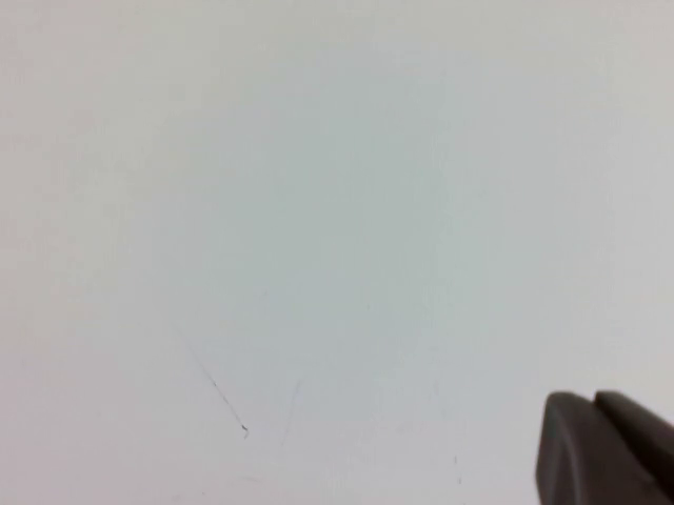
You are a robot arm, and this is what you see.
* **the point at (160, 260) depth from viewpoint:** 37.5 centimeters.
* **spatial distance the point at (526, 58) to the point at (481, 227):** 9.8 centimeters.
* **depth of the point at (214, 417):** 37.7 centimeters.
* **camera depth of the point at (30, 368):** 38.4 centimeters.
